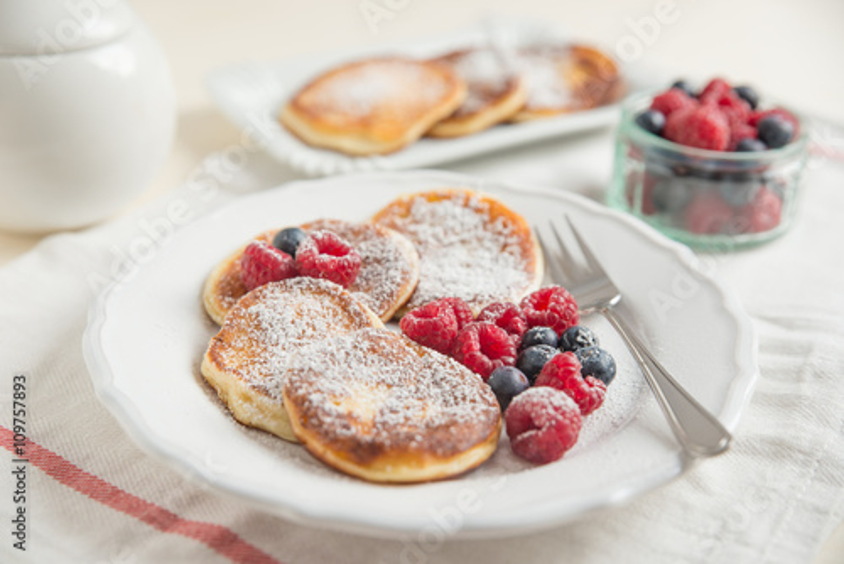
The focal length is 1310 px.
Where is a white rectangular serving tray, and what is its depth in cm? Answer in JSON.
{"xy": [294, 73], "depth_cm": 71.3}
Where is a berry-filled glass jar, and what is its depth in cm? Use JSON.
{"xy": [704, 186], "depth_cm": 56.4}
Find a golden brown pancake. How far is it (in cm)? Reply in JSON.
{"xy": [368, 284], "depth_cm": 49.2}
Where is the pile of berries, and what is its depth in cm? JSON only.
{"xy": [525, 363], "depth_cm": 45.0}
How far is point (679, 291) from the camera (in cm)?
49.4
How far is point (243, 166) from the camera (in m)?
0.64
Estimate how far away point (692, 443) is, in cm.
40.7
